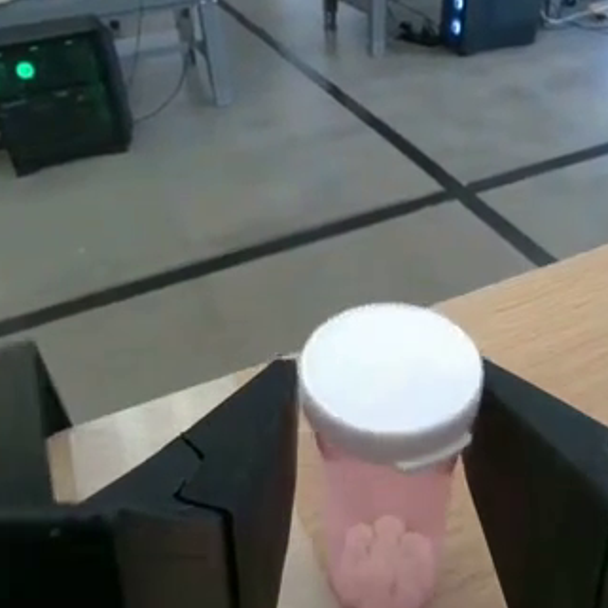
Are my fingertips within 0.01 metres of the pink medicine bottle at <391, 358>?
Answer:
no
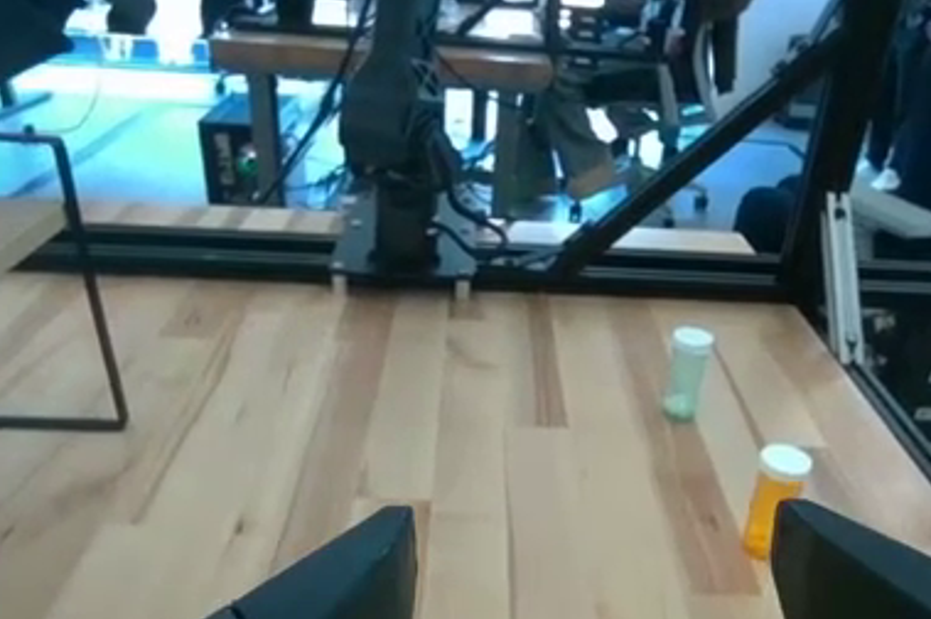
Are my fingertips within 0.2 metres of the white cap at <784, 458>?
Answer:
no
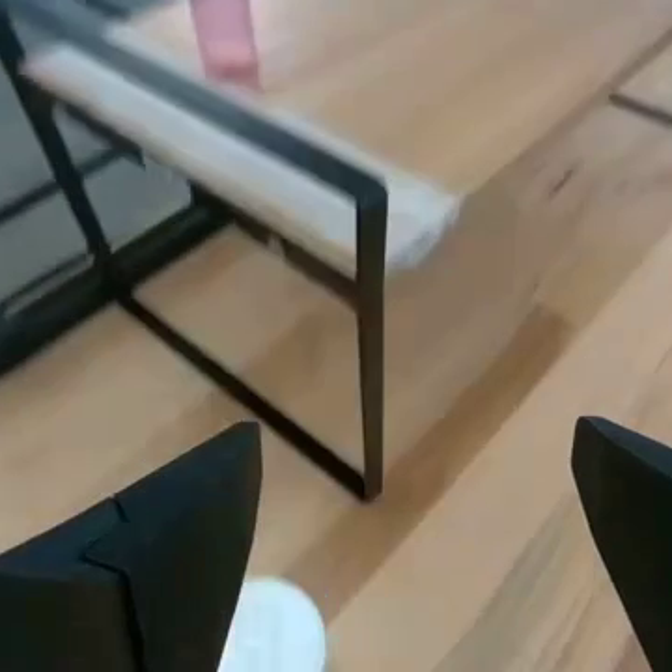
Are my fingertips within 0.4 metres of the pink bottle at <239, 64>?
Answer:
yes
